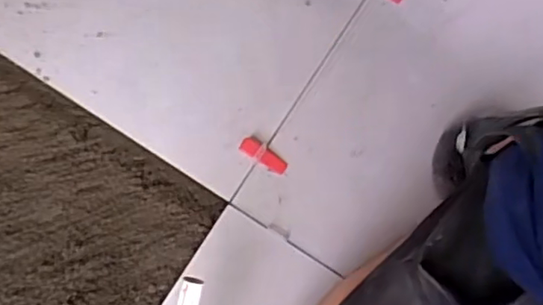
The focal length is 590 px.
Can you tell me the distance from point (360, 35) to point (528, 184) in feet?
1.34

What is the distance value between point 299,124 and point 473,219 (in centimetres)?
32.7

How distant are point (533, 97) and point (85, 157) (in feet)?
2.03

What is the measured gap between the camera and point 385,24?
851mm

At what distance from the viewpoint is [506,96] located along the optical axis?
32.12 inches

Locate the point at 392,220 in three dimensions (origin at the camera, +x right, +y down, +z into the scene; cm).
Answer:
(16.4, 9.2, 79.9)

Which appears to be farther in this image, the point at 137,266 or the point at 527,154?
the point at 137,266

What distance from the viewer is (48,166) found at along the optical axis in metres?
0.81

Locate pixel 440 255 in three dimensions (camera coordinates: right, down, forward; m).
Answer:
(0.157, 0.096, 0.551)

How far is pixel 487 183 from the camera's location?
1.761ft

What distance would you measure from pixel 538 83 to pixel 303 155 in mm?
339

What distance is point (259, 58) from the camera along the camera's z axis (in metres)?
0.84

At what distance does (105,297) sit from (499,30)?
0.66 metres

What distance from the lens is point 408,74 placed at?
84.1cm

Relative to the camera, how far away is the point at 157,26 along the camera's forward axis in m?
0.85

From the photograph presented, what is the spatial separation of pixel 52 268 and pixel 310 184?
1.185 feet

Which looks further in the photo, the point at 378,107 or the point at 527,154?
the point at 378,107

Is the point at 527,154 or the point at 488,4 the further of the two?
the point at 488,4

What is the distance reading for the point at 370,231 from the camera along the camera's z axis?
2.609 feet

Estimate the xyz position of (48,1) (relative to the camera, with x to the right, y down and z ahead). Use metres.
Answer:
(-0.322, -0.219, 0.848)

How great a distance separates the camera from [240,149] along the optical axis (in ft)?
2.64
